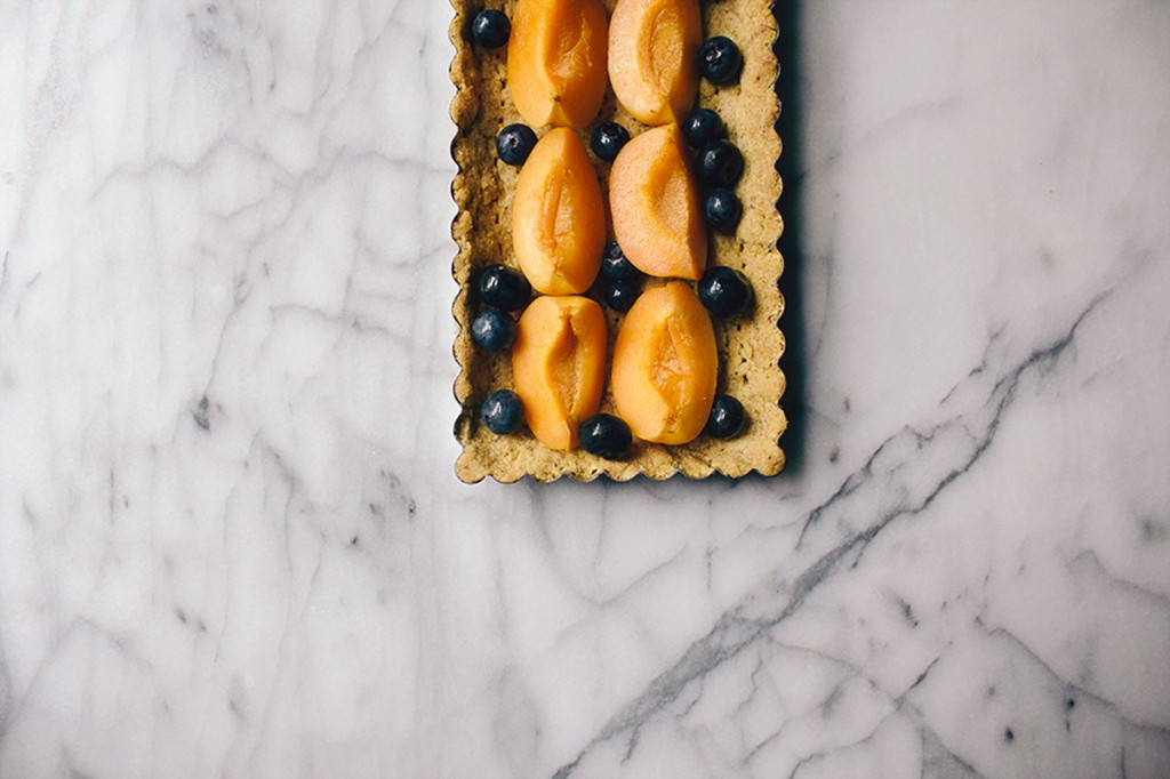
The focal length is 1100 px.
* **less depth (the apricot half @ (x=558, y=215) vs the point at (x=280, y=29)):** the apricot half @ (x=558, y=215)
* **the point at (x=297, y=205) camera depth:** 41.2 centimetres
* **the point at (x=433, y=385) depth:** 40.0 centimetres
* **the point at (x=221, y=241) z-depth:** 41.8 centimetres
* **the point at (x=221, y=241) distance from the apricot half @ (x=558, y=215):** 14.4 centimetres
